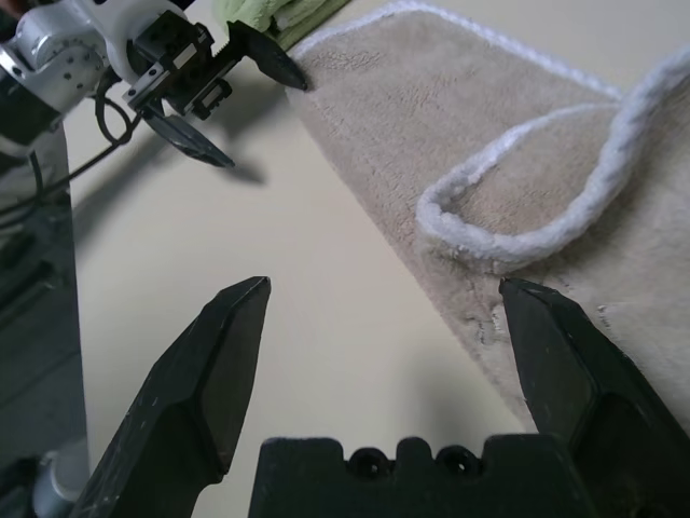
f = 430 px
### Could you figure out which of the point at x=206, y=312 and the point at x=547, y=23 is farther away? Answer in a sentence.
Of the point at x=206, y=312 and the point at x=547, y=23, the camera is farther from the point at x=547, y=23.

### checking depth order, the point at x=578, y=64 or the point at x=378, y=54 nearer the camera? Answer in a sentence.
Between the point at x=578, y=64 and the point at x=378, y=54, the one that comes first in depth is the point at x=578, y=64.

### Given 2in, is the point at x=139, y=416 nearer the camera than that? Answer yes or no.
No

